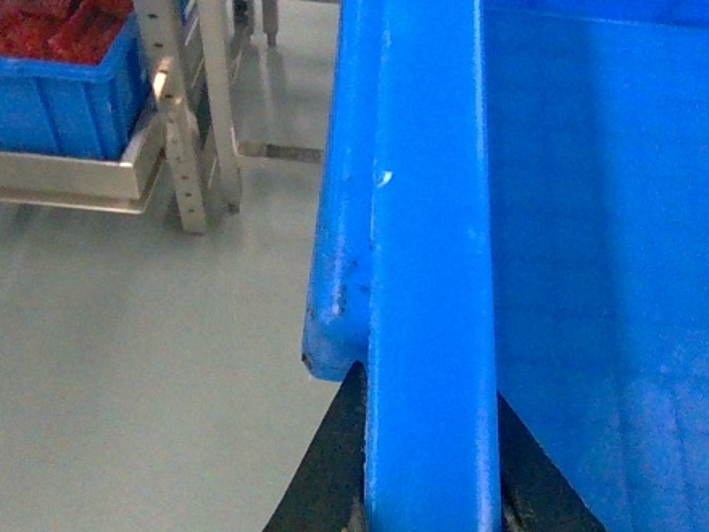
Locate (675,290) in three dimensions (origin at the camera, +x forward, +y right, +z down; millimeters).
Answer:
(259, 128, 10)

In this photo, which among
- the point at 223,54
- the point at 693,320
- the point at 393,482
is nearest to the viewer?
the point at 393,482

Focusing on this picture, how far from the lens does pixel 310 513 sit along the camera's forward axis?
0.070m

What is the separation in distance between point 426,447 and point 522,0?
26.0 centimetres

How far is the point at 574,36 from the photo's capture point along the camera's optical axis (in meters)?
0.288

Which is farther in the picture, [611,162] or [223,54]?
[223,54]

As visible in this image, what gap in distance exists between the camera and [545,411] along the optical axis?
0.238 meters

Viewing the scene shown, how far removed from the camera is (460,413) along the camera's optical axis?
0.073 meters

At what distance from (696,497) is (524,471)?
7.66 inches

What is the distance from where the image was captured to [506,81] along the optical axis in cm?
28.4

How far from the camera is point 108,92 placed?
2.939ft

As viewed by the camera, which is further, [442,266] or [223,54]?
[223,54]

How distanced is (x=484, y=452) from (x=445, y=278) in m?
0.020

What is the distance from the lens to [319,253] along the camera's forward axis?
0.324ft

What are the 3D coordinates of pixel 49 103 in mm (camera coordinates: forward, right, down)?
(899, -425, -226)

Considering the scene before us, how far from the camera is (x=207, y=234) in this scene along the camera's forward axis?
118.4 centimetres

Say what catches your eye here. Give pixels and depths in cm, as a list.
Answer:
- smaller blue box [7,79]: 87.6 cm

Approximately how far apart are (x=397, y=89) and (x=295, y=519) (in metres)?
0.057
